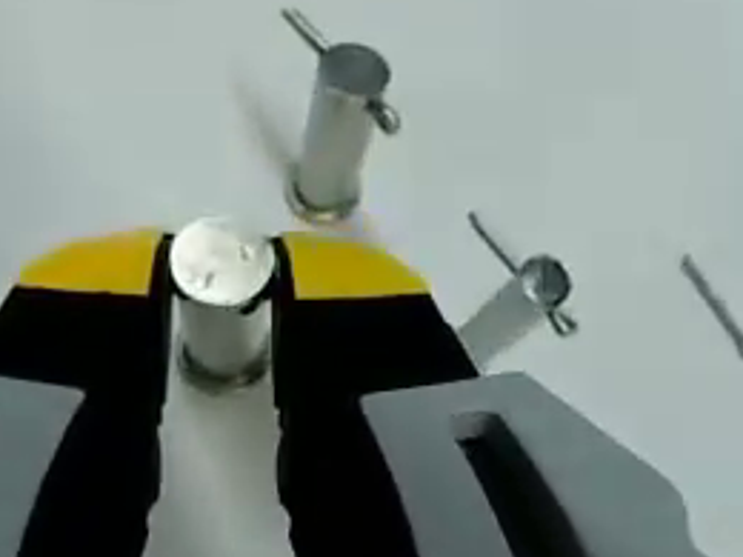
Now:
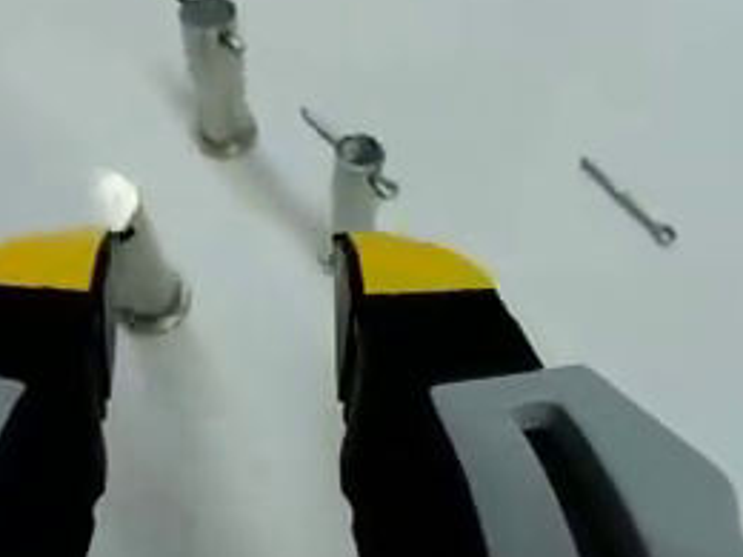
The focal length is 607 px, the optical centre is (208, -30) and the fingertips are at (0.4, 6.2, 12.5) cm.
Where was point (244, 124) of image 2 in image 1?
[351, 195]
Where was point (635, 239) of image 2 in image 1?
[721, 347]
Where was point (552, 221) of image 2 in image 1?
[646, 314]
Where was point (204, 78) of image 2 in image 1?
[321, 140]
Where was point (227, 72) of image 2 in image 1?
[351, 139]
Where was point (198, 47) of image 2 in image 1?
[329, 107]
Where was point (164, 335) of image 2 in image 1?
[233, 399]
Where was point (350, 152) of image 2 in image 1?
[531, 280]
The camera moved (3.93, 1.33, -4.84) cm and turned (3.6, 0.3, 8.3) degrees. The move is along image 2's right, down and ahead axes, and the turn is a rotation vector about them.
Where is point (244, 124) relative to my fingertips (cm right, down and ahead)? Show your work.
Same point in image 1: (351, 195)
Lens distortion: significant, but it mostly cancels in the depth
Corrected for the turn = (351, 195) rotated by (-3.6, -0.3, -8.3) degrees = (386, 215)
Disparity in x = 386 - 244 = 142 px
Pixels from centre = 386 - 208 = 178 px
Depth = (focal length * move right - pixels from centre * move ahead) / disparity = (607 * 3.93 - 178 * (-4.84)) / 142 = (2385.51 - (-861.52)) / 142 = 3247.03 / 142 = 22.9 cm
Right of the camera = (x - centre x) * depth / focal length = (244 - 208) * 22.9 / 607 = 1.4 cm
Down from the camera = (y - centre y) * depth / focal length = (124 - (-30)) * 22.9 / 607 = 5.8 cm
Offset = (right, down, depth) - fingertips = (1.4, 5.8, 22.9) - (0.4, 6.2, 12.5) = (1.0, -0.4, 10.4) cm
Would closing now pinch that exact spot? no
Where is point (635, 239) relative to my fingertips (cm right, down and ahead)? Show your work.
Same point in image 1: (721, 347)
Lens distortion: too large to triangulate
Depth by eye ~ 16.3 cm
Right of the camera ~ 15.4 cm
Down from the camera ~ 9.7 cm
Offset = (right, down, depth) - fingertips = (15.4, 9.7, 16.3) - (0.4, 6.2, 12.5) = (15.0, 3.5, 3.8) cm
Would closing now pinch that exact spot? no
